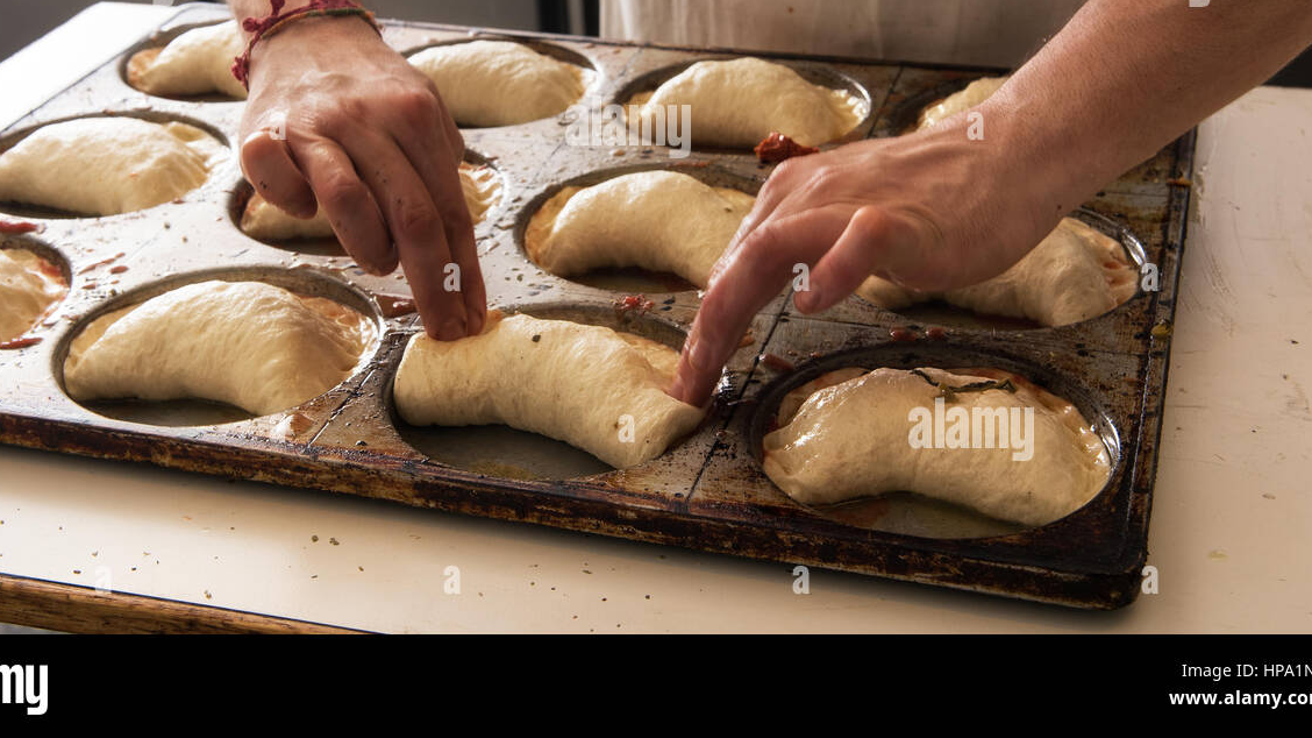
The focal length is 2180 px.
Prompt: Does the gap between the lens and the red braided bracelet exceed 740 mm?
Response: Yes

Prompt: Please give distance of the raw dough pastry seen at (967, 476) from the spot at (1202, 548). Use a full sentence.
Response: Measured point to point, the raw dough pastry seen at (967, 476) and the spot at (1202, 548) are 97 mm apart.

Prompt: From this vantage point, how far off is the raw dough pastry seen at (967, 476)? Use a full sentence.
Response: The raw dough pastry seen at (967, 476) is at a depth of 888 mm.

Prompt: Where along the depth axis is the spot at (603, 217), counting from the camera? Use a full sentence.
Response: The picture puts the spot at (603, 217) at a depth of 1063 mm.

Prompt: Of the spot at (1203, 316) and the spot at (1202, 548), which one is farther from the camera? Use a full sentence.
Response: Between the spot at (1202, 548) and the spot at (1203, 316), the more distant from the lens is the spot at (1203, 316).

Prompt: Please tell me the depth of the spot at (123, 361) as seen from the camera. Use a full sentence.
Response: Measured from the camera, the spot at (123, 361) is 972 mm away.

